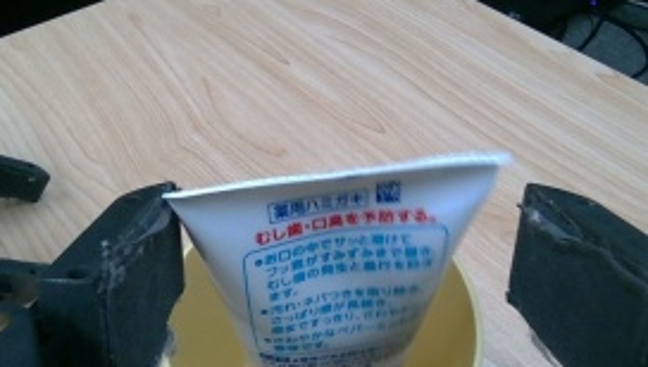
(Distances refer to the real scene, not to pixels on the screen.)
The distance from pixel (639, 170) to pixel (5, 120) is 40.4 cm.
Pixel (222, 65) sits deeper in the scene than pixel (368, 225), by 29.9 cm.
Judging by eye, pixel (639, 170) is 31.3 cm from the camera.
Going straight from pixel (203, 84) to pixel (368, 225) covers 30.6 cm.
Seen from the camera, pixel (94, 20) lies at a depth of 42.3 cm.
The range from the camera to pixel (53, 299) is 6.4 cm.
